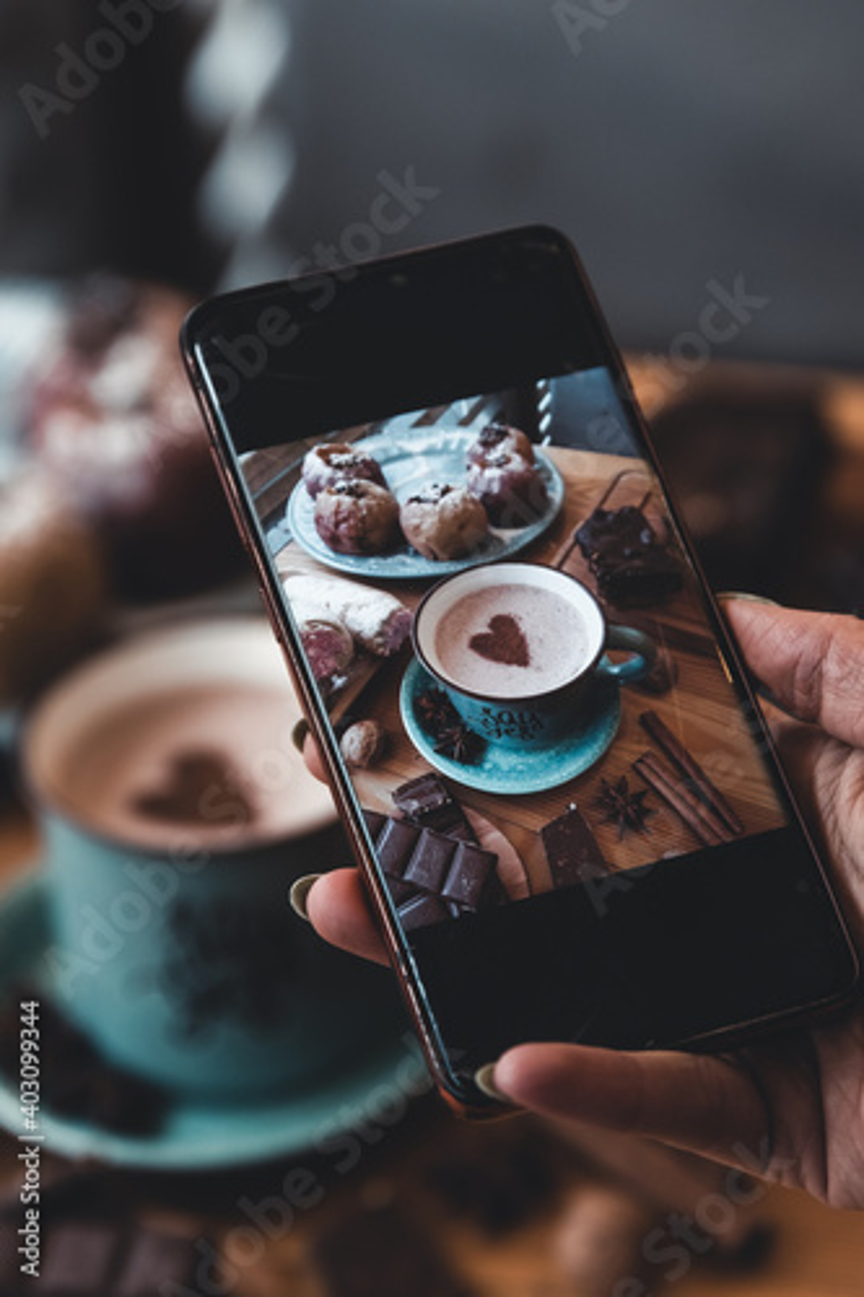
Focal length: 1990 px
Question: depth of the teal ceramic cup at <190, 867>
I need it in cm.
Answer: I'd say 40.0 centimetres.

